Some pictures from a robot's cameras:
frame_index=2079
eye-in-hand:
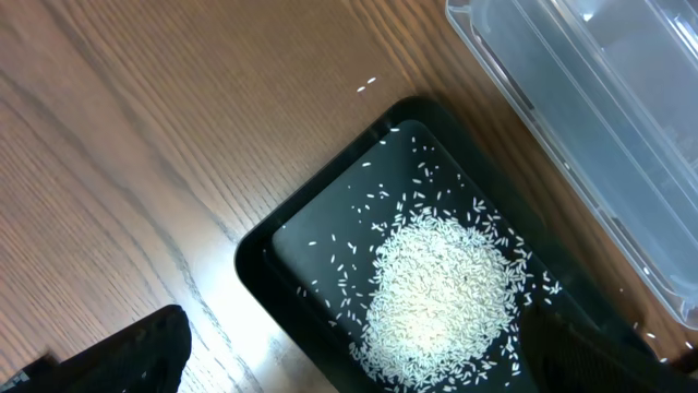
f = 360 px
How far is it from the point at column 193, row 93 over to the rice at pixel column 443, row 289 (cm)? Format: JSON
{"result_cm": 25.7}

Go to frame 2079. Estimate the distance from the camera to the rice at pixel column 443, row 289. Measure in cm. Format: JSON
{"result_cm": 28.4}

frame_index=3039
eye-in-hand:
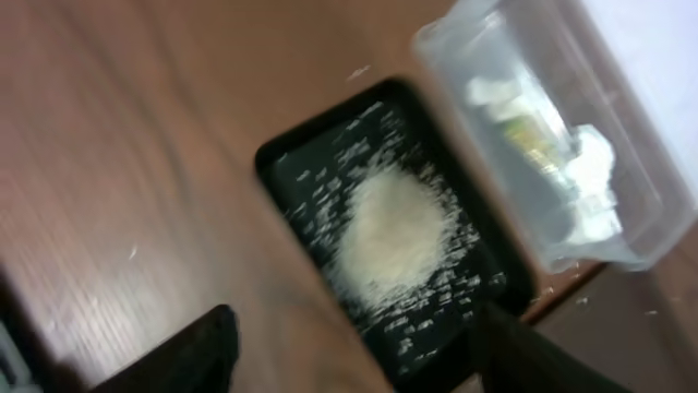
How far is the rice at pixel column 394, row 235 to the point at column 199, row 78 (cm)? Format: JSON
{"result_cm": 24.5}

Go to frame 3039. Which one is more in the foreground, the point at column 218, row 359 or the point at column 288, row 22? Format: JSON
{"result": "point at column 218, row 359"}

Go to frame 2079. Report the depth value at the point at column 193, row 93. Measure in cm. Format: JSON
{"result_cm": 28.7}

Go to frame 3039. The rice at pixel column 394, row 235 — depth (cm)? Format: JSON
{"result_cm": 36.4}

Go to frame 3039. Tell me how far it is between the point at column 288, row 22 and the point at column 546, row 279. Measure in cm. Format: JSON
{"result_cm": 40.8}

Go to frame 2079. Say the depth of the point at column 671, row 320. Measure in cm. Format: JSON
{"result_cm": 28.0}

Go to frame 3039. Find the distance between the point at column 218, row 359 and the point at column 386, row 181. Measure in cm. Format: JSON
{"result_cm": 30.3}

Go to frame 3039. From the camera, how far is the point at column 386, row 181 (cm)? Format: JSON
{"result_cm": 37.2}

